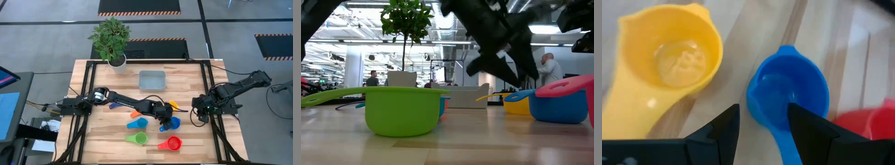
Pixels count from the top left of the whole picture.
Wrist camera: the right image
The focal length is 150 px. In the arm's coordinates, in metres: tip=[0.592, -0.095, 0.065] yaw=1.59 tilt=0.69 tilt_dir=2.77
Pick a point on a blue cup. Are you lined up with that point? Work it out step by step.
Blue cup: pixel (789, 96)
Where the gripper would land, going straight down: (743, 115)
Error right in the picture: about 0.055 m
Error up in the picture: about 0.022 m
Picture right, in the arm's axes = (cos(yaw), sin(yaw)) = (cos(1.59), sin(1.59)) = (-0.019, 1.000)
Picture up, in the arm's axes = (-sin(yaw), cos(yaw)) = (-1.000, -0.019)
Move = error right * picture right + error up * picture up = 0.055 * (-0.019, 1.000) + 0.022 * (-1.000, -0.019) = (-0.023, 0.055) m
New position = tip + move = (0.592, -0.095) + (-0.023, 0.055) = (0.569, -0.040) m
Distance to move = sqrt((-0.023)^2 + 0.055^2) = 0.060 m
Lined up (within 0.02 m)? 0.060 >= 0.02, so no
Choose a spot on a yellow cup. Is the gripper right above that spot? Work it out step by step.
Yellow cup: pixel (671, 64)
Where the gripper would land, going straight down: (743, 115)
Error right in the picture: about -0.078 m
Error up in the picture: about 0.049 m
Picture right, in the arm's axes = (cos(yaw), sin(yaw)) = (cos(1.59), sin(1.59)) = (-0.019, 1.000)
Picture up, in the arm's axes = (-sin(yaw), cos(yaw)) = (-1.000, -0.019)
Move = error right * picture right + error up * picture up = -0.078 * (-0.019, 1.000) + 0.049 * (-1.000, -0.019) = (-0.048, -0.079) m
New position = tip + move = (0.592, -0.095) + (-0.048, -0.079) = (0.544, -0.174) m
Distance to move = sqrt((-0.048)^2 + (-0.079)^2) = 0.092 m
Lined up (within 0.02 m)? 0.092 >= 0.02, so no
